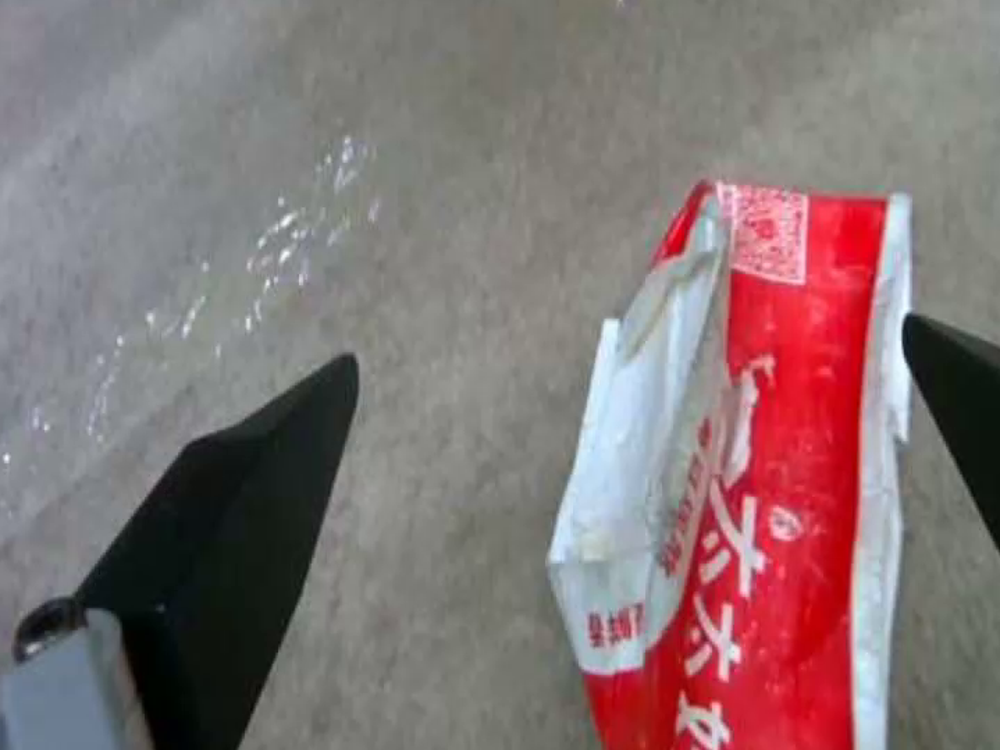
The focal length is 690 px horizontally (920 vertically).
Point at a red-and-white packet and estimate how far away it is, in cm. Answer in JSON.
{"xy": [760, 493], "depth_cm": 19.0}
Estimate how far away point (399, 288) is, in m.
0.266
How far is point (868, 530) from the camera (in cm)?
18.5
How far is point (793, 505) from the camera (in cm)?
18.7
